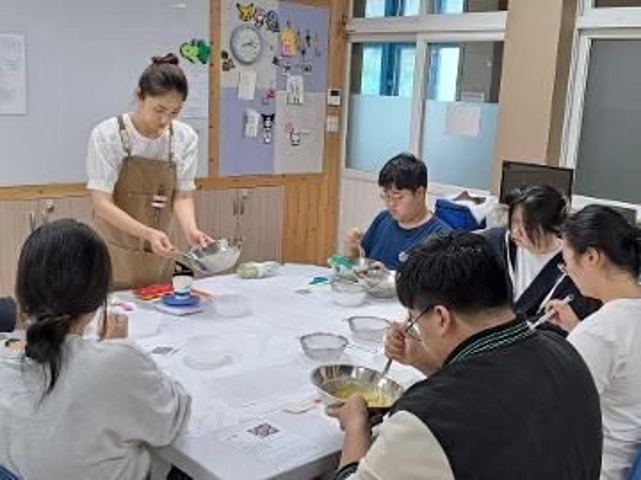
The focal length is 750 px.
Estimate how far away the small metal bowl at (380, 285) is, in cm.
276.2
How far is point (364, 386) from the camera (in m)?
1.86
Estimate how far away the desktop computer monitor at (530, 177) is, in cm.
401.0
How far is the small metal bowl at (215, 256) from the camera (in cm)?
264.1
